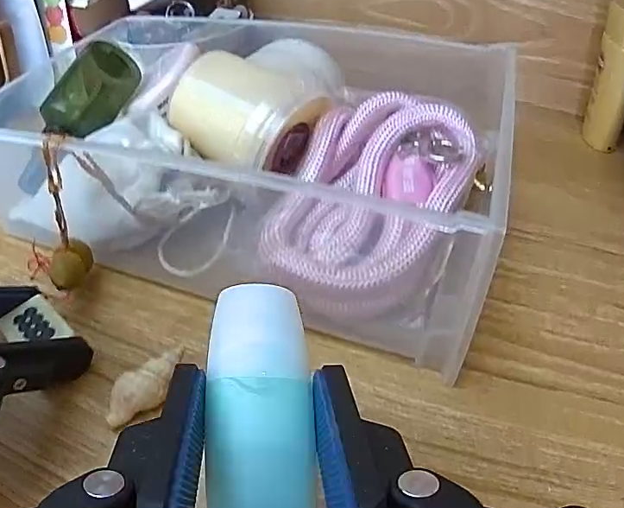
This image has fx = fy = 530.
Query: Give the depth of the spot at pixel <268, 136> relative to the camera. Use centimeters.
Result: 23.1 cm.
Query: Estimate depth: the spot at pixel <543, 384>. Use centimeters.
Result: 20.0 cm.
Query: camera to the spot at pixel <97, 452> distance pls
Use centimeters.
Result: 17.6 cm.
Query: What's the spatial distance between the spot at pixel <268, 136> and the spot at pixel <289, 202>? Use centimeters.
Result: 6.7 cm.
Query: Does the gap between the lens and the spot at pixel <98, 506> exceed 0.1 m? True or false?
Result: False.
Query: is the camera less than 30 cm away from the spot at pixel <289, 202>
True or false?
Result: True.
